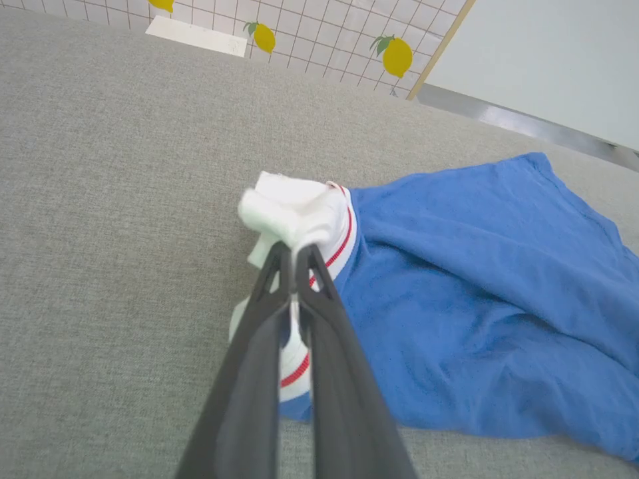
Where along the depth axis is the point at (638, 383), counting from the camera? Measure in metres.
Close to 0.229 metres.

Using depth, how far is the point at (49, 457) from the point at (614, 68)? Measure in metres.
Best guess: 1.568 metres.

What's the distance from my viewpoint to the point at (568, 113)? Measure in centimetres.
Looks like 122.3 centimetres.

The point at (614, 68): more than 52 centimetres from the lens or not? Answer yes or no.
Yes

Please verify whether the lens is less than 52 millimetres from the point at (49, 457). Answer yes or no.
No

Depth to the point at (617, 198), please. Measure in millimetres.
It's 427 millimetres away.

